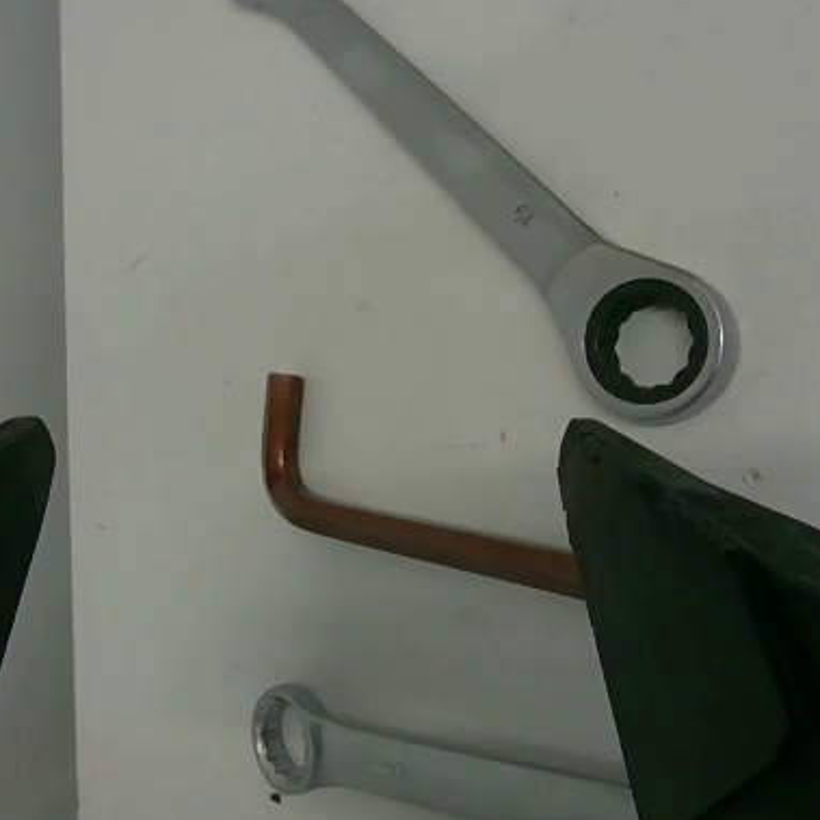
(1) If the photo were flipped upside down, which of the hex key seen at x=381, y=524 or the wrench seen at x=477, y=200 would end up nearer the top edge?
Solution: The hex key.
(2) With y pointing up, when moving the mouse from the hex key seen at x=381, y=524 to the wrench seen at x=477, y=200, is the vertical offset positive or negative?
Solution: Positive.
